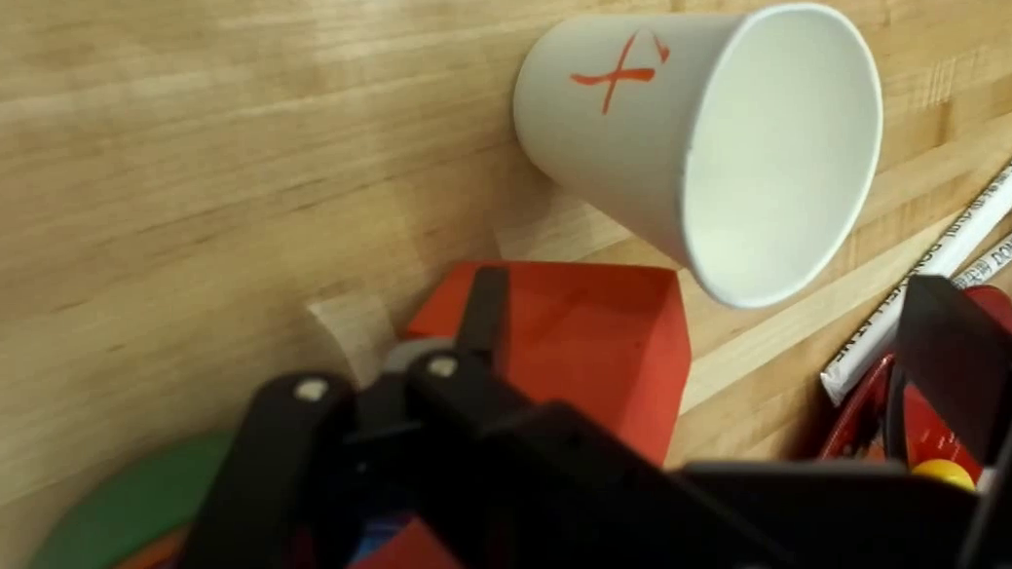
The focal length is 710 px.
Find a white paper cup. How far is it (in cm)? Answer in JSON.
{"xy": [699, 117], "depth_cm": 15.5}
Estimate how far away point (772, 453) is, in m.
0.407
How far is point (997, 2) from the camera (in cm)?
39.6
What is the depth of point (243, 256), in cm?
19.4
